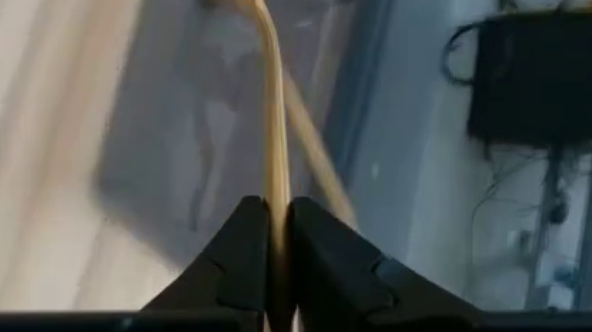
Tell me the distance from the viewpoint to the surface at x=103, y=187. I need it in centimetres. 20.6 cm
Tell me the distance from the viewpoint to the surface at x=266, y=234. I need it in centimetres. 8.6 cm
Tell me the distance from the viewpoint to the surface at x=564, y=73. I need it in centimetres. 189.7 cm
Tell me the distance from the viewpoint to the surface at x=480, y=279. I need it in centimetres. 245.2 cm
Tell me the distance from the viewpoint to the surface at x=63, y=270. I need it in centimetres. 19.7 cm
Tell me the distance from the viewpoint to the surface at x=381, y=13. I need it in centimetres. 31.6 cm
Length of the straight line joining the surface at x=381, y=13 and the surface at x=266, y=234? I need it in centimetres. 26.6 cm
